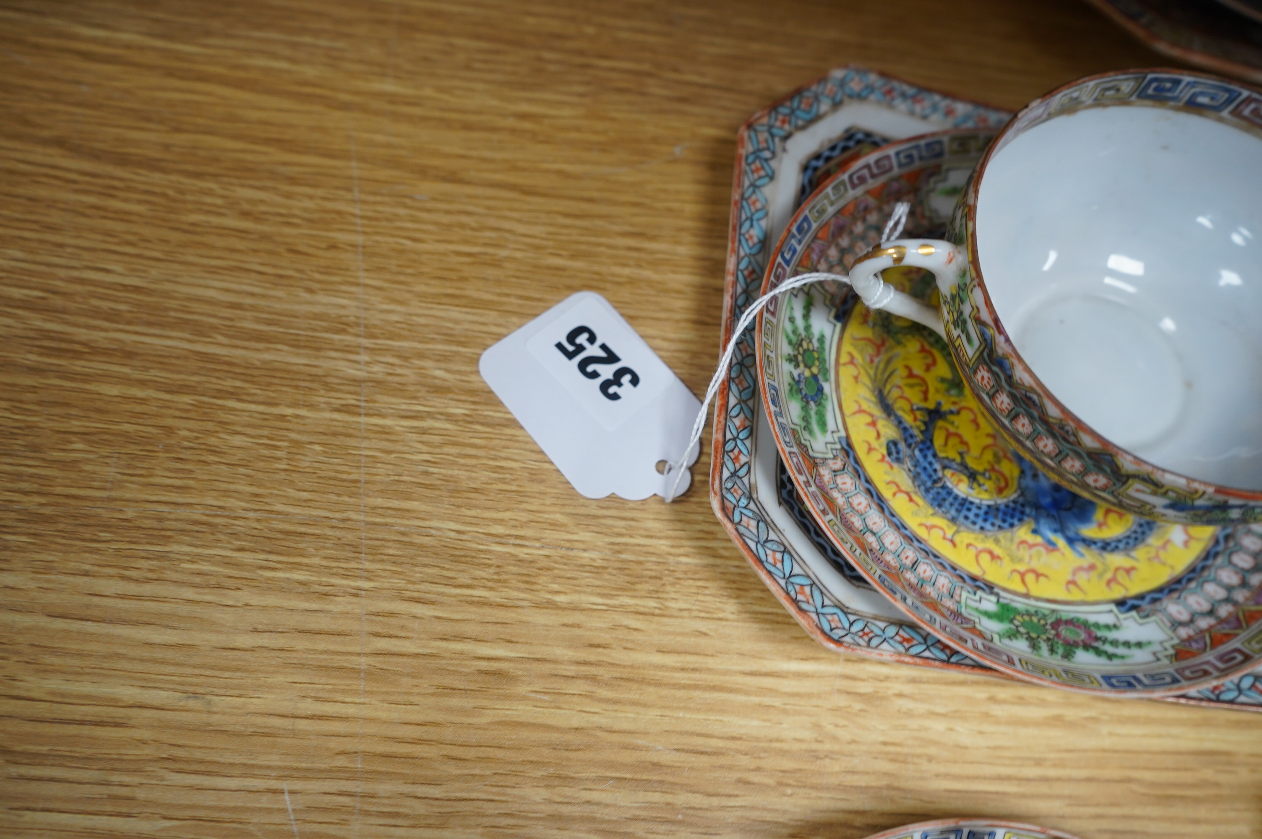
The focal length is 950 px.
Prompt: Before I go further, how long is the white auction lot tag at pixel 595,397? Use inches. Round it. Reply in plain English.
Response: Along its longest axis, the white auction lot tag at pixel 595,397 measures 2 inches.

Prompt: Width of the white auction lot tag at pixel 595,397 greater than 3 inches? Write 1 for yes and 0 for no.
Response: 0

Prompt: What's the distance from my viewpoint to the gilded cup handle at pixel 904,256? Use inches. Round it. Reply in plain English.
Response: The gilded cup handle at pixel 904,256 appears at a camera distance of 7 inches.

